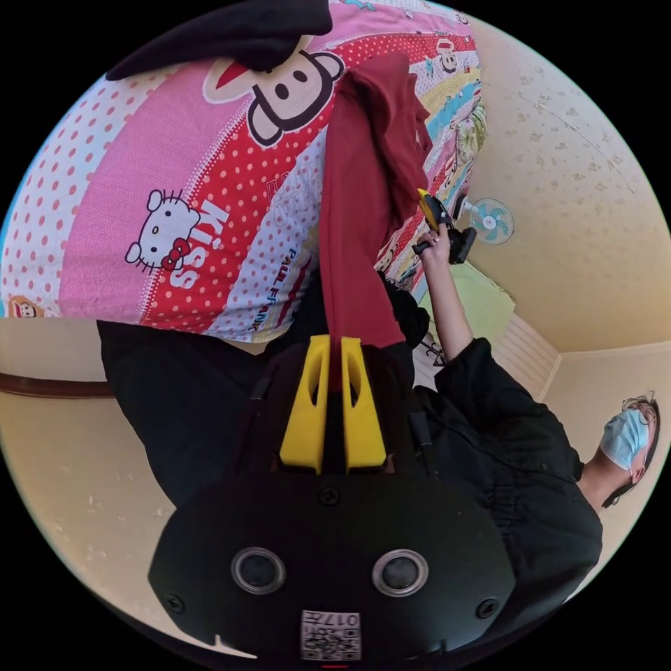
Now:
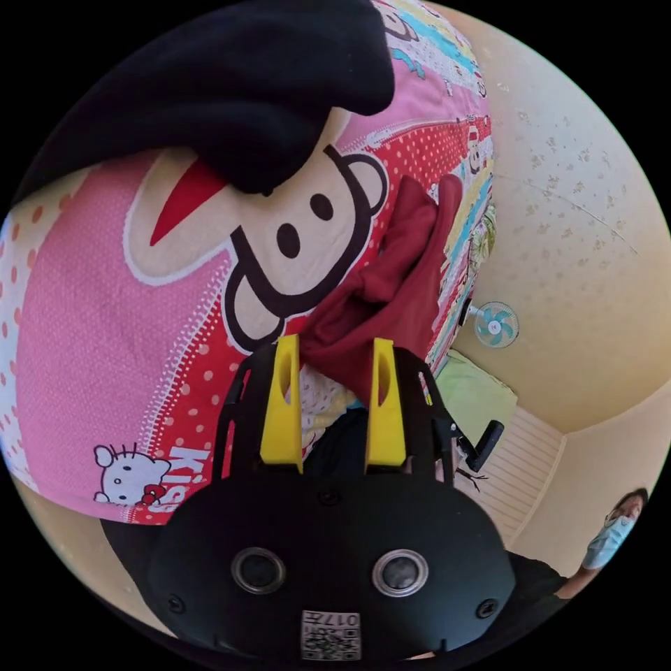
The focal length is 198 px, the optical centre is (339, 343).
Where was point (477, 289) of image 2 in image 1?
[472, 186]
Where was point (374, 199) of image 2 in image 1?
[334, 73]
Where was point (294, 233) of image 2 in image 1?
[285, 88]
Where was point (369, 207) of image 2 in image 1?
[330, 76]
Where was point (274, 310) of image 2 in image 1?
[275, 123]
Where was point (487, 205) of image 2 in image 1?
[475, 106]
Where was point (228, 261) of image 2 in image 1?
[250, 97]
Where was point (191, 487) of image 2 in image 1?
[210, 254]
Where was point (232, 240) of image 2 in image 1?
[253, 89]
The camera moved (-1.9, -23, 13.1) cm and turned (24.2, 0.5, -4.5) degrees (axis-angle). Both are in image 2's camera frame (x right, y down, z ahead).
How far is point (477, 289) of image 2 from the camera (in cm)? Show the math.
Match in image 1: (472, 186)
Lens distortion: too large to triangulate
Depth ≈ 177.8 cm
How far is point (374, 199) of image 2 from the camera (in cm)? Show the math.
Match in image 1: (334, 73)
Lens distortion: too large to triangulate
Depth ≈ 21.0 cm
